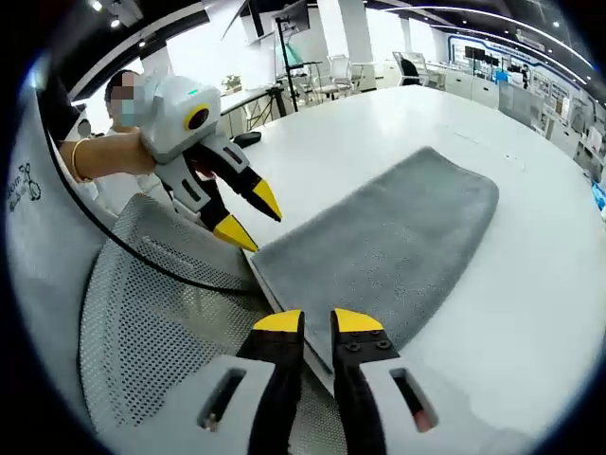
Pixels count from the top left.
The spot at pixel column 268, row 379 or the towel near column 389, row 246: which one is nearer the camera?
It's the spot at pixel column 268, row 379.
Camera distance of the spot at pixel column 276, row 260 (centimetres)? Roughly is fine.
I'd estimate 22 cm.
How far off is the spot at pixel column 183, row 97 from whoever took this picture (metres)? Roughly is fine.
The camera is 0.11 m from the spot at pixel column 183, row 97.
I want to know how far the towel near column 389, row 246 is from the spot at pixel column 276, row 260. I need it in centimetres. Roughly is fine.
I'd say 13 cm.
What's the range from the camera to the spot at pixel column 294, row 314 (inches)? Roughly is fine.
It's roughly 4 in from the lens.
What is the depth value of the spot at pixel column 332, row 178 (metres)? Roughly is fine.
Its depth is about 0.34 m.
